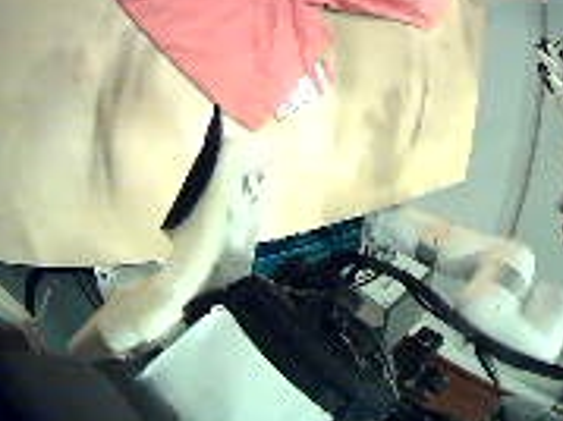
measured depth of the surface at (262, 130)	26.5 cm.
distance between the surface at (498, 322) and the surface at (419, 199)	111.0 cm.
the surface at (479, 218) vs the surface at (287, 174) farther	The surface at (479, 218).
distance camera to the surface at (498, 322)	23.0 cm.
